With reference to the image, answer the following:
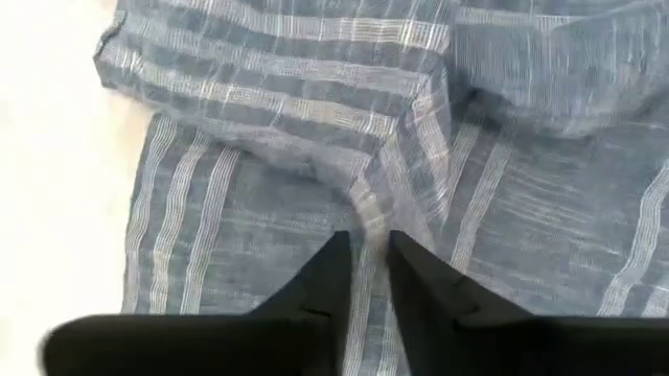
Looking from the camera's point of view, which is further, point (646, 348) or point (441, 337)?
point (441, 337)

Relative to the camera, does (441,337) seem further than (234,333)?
Yes

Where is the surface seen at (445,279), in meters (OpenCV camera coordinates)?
(0.024, 0.019, 0.072)

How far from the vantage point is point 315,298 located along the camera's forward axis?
6.4cm

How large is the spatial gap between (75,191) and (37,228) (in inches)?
0.99

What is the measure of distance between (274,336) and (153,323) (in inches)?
0.51

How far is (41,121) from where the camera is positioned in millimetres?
147

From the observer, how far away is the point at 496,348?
0.041 metres

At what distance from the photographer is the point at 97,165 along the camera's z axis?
14.7 cm

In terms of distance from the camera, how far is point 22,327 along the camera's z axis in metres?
0.152

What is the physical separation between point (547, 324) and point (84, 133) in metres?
0.177

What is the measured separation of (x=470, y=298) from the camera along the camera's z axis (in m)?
0.065

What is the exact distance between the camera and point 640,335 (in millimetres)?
35

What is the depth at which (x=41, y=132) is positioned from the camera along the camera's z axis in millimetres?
148

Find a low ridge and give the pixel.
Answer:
(366, 213)

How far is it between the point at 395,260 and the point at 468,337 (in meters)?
0.036

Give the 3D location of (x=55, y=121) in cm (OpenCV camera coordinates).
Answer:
(-12.2, -3.0, 14.7)
